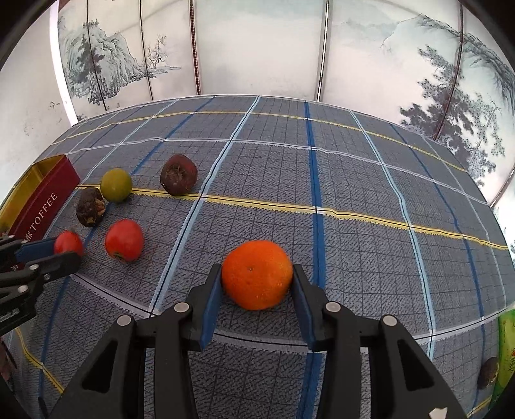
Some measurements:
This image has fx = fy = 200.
Operator: To get to the orange at [258, 269] in this view, which way must the red tomato at [124, 238] slide, left or right?
Robot: right
Operator: Is the orange at [258, 269] over 5 centimeters across? Yes or no?
Robot: no
Operator: In this wrist-camera image, is the orange at [258, 269] closer to the camera than the dark fruit at [177, 179] or farther from it?
Robot: closer
